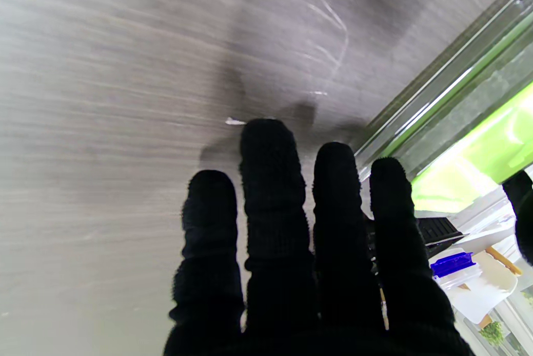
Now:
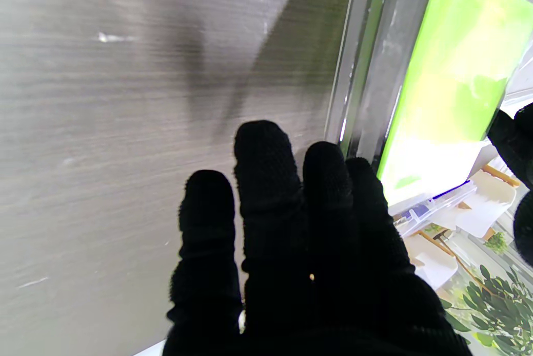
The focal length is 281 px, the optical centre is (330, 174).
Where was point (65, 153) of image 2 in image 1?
[149, 201]
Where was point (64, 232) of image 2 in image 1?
[107, 266]
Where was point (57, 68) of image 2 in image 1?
[183, 137]
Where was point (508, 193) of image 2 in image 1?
[509, 281]
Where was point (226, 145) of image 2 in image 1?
hidden
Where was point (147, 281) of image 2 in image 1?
[149, 318]
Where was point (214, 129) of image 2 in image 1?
hidden
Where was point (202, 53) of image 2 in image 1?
[298, 137]
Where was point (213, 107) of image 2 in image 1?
hidden
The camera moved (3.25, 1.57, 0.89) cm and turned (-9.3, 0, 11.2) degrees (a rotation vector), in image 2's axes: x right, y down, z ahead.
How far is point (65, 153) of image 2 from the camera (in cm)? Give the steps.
Match in image 1: (149, 201)
Lens distortion: small
Corrected for the turn = (149, 201) rotated by (9.3, 0, -11.2) degrees = (155, 190)
Disparity in x = 155 - 65 = 90 px
Pixels from centre = 155 - 330 = -175 px
Depth = (focal length * move right - pixels from centre * move ahead) / disparity = (281 * 3.25 - (-175) * 0.89) / 90 = (913.25 - (-155.75)) / 90 = 1069 / 90 = 11.9 cm
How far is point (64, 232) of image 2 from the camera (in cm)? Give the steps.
Match in image 1: (107, 266)
Lens distortion: small
Corrected for the turn = (107, 266) rotated by (9.3, 0, -11.2) degrees = (135, 257)
Disparity in x = 135 - 64 = 71 px
Pixels from centre = 135 - 330 = -195 px
Depth = (focal length * move right - pixels from centre * move ahead) / disparity = (281 * 3.25 - (-195) * 0.89) / 71 = (913.25 - (-173.55)) / 71 = 1086.8 / 71 = 15.3 cm
